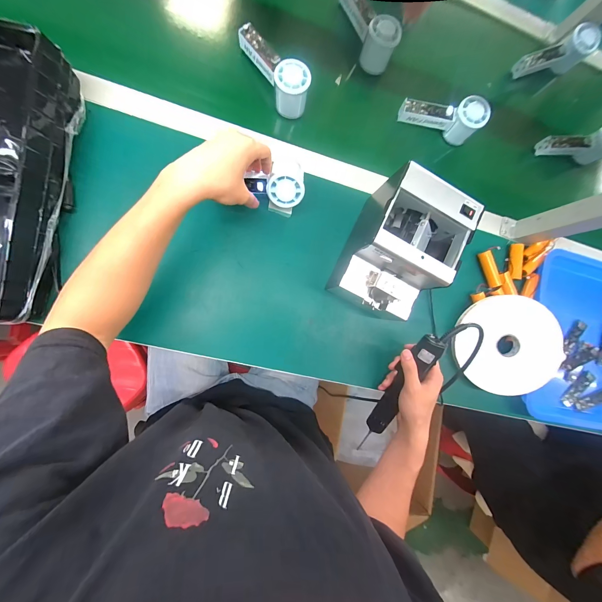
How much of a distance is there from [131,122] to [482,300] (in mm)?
690

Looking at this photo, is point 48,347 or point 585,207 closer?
point 48,347

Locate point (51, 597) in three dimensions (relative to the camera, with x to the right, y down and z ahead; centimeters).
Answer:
(-13.9, 16.4, 14.8)

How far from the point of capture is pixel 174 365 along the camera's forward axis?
0.581 m

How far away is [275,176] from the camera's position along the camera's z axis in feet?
1.308

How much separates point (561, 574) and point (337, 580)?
0.886 meters

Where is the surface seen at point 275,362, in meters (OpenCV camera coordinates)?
(-0.043, 0.105, 0.455)

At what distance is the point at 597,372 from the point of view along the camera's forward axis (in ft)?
1.850

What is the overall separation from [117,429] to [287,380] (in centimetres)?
37.5

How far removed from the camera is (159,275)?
422mm

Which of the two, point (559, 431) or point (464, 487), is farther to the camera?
point (464, 487)

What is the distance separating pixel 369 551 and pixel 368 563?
0.014 metres

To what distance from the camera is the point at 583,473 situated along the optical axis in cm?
76.8

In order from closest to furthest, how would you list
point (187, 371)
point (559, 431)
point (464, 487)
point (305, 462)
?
point (305, 462) < point (187, 371) < point (559, 431) < point (464, 487)

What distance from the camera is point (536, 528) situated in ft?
2.294

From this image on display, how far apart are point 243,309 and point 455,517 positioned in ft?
5.119

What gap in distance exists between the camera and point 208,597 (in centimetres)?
16.5

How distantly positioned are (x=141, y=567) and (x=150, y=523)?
2.8 cm

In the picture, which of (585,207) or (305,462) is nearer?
(305,462)

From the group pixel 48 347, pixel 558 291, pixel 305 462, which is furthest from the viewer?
pixel 558 291

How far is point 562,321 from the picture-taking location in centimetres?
58.6

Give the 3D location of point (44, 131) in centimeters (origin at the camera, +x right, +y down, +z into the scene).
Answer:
(-34.3, -22.7, 35.8)

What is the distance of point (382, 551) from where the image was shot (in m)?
0.276
